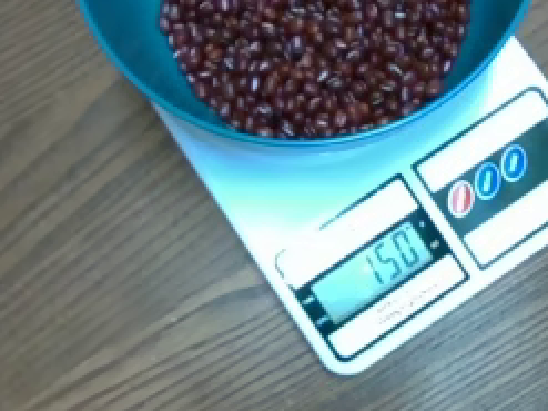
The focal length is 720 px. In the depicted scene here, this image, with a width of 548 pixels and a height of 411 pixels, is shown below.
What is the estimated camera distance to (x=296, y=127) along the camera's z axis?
0.28 meters

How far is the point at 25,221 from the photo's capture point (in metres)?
0.35

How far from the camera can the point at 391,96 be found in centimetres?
28.2

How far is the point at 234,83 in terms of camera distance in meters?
0.29

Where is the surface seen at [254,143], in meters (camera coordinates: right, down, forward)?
(-0.006, -0.020, 0.242)

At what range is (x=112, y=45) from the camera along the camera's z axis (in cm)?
25.6

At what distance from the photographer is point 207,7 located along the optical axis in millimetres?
303

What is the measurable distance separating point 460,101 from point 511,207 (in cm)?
5.2

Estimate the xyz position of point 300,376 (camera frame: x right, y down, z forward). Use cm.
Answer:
(1.2, 7.7, 32.1)

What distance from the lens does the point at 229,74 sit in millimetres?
296

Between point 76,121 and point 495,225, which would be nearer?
point 495,225

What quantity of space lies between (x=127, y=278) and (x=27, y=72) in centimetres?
11.4

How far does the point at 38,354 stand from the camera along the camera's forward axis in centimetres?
33.9

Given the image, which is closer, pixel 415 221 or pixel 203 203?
pixel 415 221

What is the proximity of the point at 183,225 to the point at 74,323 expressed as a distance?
6.7 centimetres

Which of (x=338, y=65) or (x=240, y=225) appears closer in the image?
(x=338, y=65)

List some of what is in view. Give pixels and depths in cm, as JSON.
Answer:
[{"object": "bowl", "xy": [123, 14], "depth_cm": 28.7}, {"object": "scale", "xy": [522, 172], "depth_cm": 31.1}]

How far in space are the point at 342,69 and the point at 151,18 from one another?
83 mm
